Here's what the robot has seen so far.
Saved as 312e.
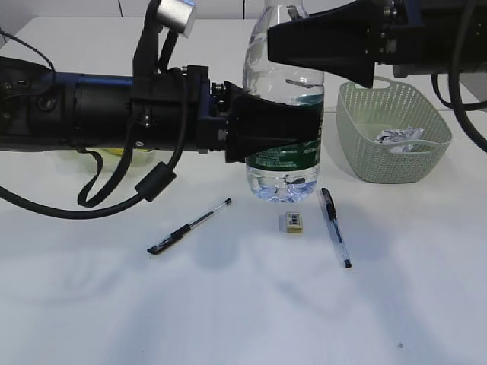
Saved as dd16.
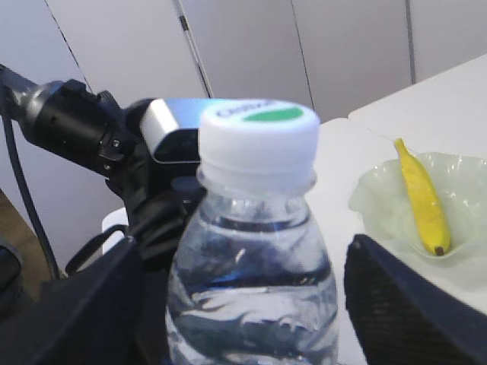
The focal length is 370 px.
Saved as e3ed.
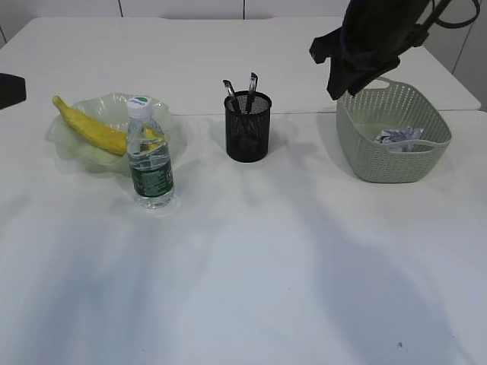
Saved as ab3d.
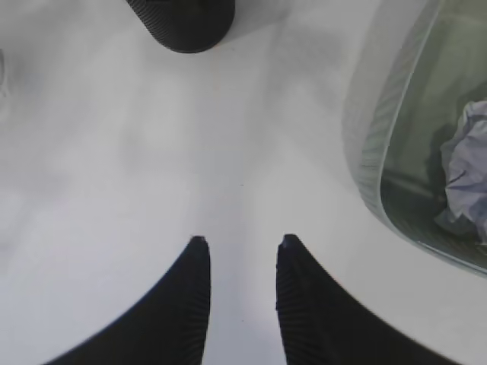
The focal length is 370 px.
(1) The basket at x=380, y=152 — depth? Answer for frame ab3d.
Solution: 228 millimeters
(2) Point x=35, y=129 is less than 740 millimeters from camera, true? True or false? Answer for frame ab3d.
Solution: true
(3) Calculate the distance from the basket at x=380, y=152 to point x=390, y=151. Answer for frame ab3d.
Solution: 92 millimeters
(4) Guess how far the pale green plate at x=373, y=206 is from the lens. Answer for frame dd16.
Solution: 586 millimeters
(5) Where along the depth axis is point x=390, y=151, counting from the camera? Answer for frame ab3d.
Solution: 311 millimeters
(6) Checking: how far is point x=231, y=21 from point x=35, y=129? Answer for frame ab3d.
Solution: 191 millimeters
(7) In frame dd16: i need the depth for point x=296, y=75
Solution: 1610 millimeters
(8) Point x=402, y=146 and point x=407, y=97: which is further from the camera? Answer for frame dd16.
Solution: point x=407, y=97
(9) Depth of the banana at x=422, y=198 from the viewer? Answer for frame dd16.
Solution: 556 millimeters
